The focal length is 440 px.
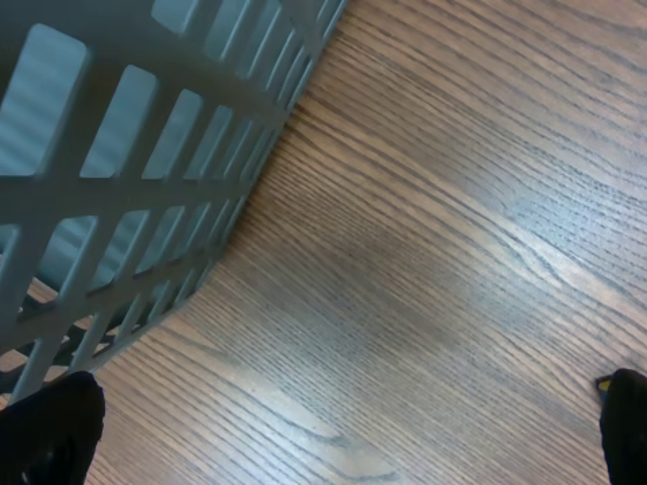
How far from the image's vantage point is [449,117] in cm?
23.8

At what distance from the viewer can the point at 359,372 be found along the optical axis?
0.263 meters

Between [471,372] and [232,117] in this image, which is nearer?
[232,117]

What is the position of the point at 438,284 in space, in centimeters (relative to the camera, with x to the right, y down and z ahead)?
(6.6, 2.4, 24.8)

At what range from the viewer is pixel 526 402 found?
0.797ft

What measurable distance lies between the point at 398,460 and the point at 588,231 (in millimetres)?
172

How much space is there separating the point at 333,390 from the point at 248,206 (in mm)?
123

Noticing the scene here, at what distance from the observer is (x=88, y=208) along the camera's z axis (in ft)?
0.339

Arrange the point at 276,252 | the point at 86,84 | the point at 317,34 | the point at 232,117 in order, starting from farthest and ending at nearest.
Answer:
the point at 276,252, the point at 317,34, the point at 232,117, the point at 86,84

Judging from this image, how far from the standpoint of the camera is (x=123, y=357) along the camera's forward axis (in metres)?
0.298

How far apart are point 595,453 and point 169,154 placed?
10.51 inches

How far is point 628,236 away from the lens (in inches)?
8.79

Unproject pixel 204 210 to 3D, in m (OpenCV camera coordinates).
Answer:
(-0.049, -0.013, 0.183)

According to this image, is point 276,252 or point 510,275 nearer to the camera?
point 510,275

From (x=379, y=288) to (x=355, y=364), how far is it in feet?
0.160

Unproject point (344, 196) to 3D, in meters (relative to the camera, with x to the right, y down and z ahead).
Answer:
(0.012, -0.027, 0.254)

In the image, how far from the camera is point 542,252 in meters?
0.234

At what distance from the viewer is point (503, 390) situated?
9.65 inches

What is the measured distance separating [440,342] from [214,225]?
0.142m

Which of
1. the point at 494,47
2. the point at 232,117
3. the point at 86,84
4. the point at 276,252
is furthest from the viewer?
the point at 276,252

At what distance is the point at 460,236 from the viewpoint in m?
0.242

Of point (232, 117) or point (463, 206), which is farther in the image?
point (463, 206)

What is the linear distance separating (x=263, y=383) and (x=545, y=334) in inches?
6.67
